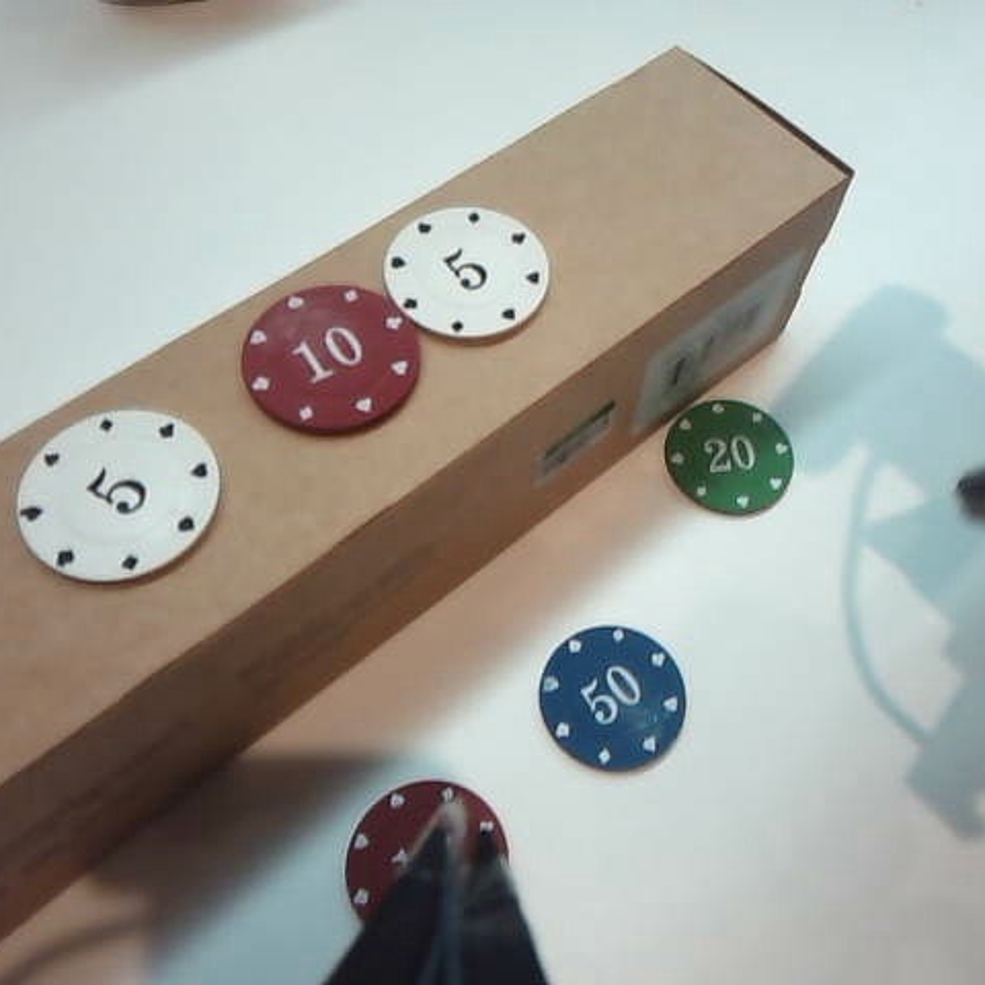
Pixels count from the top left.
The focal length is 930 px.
jaw tip to the rectangular box seen at column 633, row 226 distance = 0.173 m
side offset the red chip seen at column 405, row 823 = left by 0.026 m
the red chip seen at column 405, row 823 camera distance = 0.225 m
